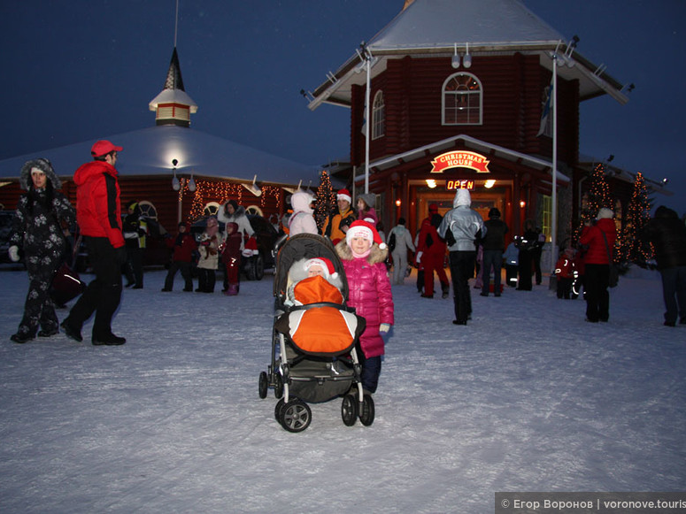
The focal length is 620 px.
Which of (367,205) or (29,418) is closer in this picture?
(29,418)

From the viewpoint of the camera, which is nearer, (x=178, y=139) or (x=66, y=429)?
(x=66, y=429)

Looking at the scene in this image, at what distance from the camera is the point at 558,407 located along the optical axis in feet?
15.2

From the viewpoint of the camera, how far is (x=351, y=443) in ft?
12.3

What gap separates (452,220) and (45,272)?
5716 millimetres

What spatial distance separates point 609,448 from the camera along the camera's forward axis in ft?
12.3

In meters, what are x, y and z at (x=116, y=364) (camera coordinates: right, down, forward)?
(-2.15, 1.02, 5.84)

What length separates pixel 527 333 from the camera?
8.17m

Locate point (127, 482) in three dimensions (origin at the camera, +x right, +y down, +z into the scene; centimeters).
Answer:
(-107, 112, 306)

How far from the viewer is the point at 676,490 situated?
312 centimetres

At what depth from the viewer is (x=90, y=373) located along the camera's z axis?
17.8 feet

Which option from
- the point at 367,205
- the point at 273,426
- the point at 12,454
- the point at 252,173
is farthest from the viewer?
the point at 252,173

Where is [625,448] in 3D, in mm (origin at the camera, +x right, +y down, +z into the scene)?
(1695, 1154, 3731)

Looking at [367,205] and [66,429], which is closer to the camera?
[66,429]

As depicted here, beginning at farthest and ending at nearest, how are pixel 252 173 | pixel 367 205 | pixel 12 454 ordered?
pixel 252 173
pixel 367 205
pixel 12 454

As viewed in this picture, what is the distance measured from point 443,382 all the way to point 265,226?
1373 cm

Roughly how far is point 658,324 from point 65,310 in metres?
9.41

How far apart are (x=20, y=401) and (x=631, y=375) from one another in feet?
17.0

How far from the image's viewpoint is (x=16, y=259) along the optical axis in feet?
23.3

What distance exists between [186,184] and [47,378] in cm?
2433

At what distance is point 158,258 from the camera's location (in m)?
18.9

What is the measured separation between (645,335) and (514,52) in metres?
16.1

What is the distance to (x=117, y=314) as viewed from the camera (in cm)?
932
